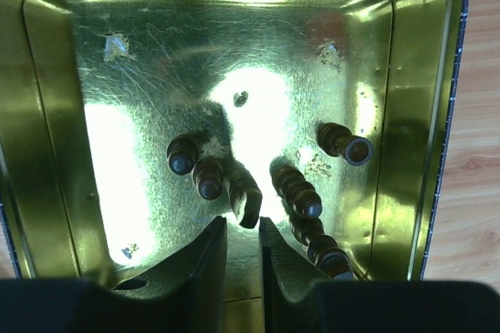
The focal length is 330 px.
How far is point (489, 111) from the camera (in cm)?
19.2
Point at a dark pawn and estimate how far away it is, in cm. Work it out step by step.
Location: (343, 145)
Endpoints: (338, 156), (350, 131)
Span in the image = sqrt((350 - 338)^2 + (156 - 131)^2) = 28 px
Actual span ≈ 1.3 cm
Depth = focal length * actual span / span in the image = 330 * 1.3 / 28 = 15.3 cm
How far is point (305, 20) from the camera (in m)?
0.157
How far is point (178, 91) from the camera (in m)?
0.158
